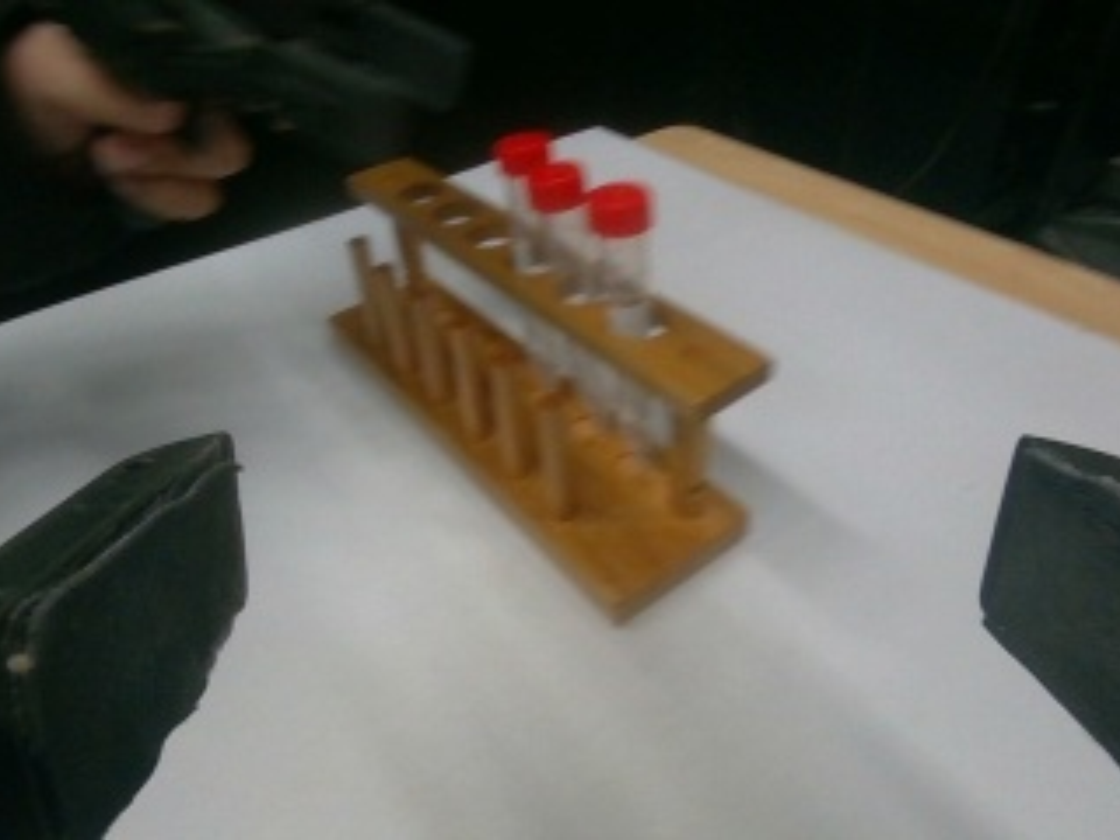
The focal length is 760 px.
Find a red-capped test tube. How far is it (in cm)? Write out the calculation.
Position in the image: (621, 208)
Endpoints: (619, 183), (628, 333)
Size in the image = √((628 - 619)² + (333 - 183)²) = 150 px
True size ≈ 5.0 cm
Distance from the camera = focal length × true size / size in the image = 760 × 5.0 / 150 = 25.3 cm
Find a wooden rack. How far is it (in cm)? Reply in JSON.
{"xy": [621, 505], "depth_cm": 29.6}
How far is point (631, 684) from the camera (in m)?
0.26
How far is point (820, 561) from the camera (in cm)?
28.8
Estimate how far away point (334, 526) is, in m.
0.32
